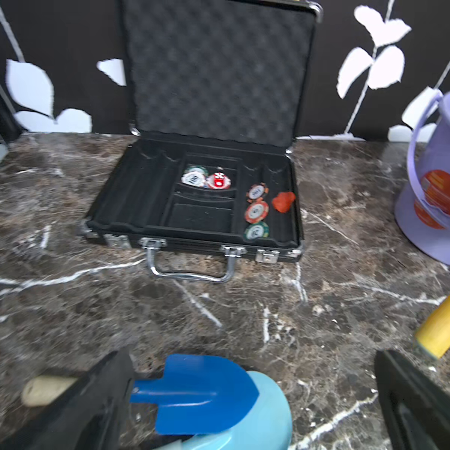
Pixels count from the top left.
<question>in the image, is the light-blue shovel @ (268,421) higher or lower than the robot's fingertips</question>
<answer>Lower</answer>
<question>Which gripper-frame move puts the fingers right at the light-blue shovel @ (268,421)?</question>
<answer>Right by 16 mm, down by 176 mm and forward by 67 mm</answer>
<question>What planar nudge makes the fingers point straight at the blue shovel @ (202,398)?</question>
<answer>Left by 47 mm and down by 161 mm</answer>
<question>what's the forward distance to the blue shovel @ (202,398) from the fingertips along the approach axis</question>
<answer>~78 mm</answer>
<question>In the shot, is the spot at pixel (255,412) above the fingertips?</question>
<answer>No</answer>
